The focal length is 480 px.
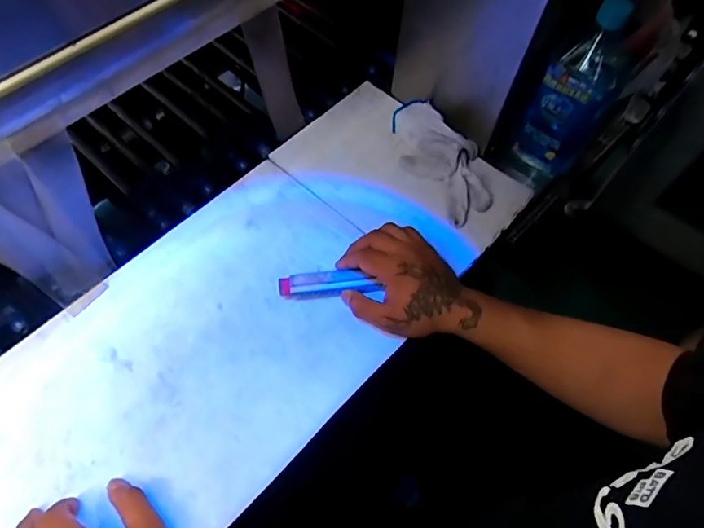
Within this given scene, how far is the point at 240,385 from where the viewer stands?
1.619 ft

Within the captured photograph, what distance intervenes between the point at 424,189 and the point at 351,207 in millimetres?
101

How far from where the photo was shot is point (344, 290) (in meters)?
0.536

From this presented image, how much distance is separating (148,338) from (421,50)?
49.0 centimetres

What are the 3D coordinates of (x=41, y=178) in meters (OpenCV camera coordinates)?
(-0.277, -0.077, 0.426)

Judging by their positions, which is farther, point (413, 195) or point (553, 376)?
point (413, 195)

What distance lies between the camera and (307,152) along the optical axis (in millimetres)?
645

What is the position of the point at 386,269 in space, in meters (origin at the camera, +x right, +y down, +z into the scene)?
(0.036, 0.006, 0.497)

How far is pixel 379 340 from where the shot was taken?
0.528 meters

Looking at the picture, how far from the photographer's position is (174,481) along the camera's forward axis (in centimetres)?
45.1

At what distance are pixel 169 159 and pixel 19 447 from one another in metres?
0.409

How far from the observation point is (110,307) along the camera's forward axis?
1.733ft

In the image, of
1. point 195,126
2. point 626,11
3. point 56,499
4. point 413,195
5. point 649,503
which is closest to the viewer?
point 649,503

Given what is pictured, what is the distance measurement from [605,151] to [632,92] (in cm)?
91.4

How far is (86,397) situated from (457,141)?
51.1cm

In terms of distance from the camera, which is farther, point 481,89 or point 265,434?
point 481,89

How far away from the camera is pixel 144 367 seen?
1.640 ft

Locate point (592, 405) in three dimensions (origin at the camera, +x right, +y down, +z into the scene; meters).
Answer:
(0.239, 0.140, 0.473)

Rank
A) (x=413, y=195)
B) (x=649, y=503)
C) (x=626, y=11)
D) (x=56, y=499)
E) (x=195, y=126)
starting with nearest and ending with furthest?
(x=649, y=503) → (x=56, y=499) → (x=626, y=11) → (x=413, y=195) → (x=195, y=126)

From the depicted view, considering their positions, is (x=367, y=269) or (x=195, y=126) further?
(x=195, y=126)

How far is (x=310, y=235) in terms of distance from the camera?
1.930ft

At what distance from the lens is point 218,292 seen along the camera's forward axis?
21.37 inches

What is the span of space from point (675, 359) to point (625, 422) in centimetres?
7.8
